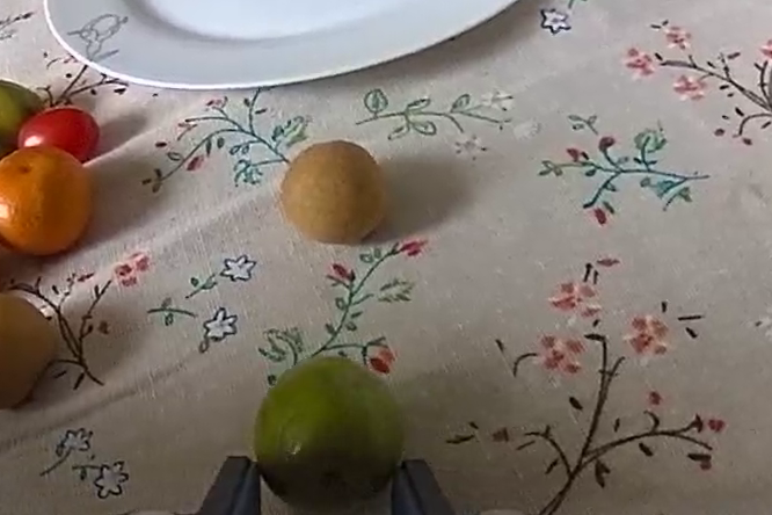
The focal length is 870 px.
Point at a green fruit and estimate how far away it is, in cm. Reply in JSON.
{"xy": [329, 426], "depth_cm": 14.4}
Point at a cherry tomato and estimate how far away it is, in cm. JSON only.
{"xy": [65, 127], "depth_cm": 25.9}
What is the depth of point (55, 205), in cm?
23.2
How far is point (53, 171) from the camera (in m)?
0.234
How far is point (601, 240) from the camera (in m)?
0.206
